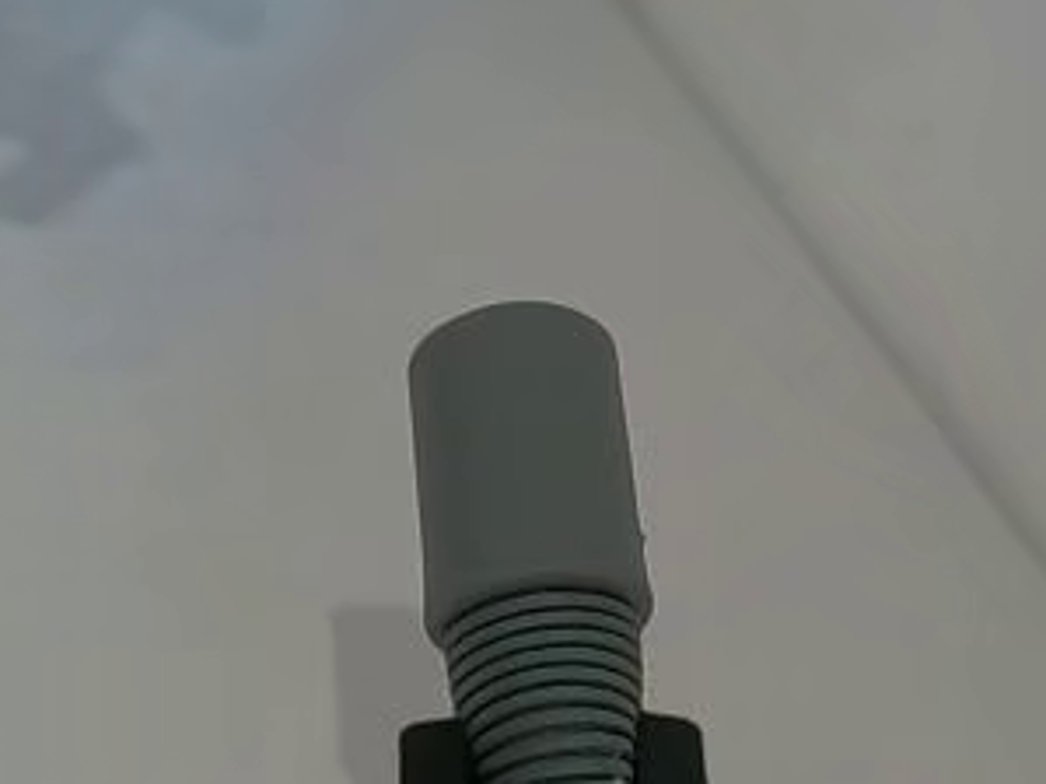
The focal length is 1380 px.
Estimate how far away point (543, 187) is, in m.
0.48
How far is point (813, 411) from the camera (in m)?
0.48
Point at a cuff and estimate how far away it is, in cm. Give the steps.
Position in the image: (526, 470)
Edge pixels: (417, 480), (632, 457)
Apparent size = √((632 - 417)² + (480 - 457)²) = 216 px
True size ≈ 2.9 cm
Distance from the camera = focal length · true size / apparent size = 1380 · 2.9 / 216 = 18.5 cm
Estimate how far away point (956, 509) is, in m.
0.48
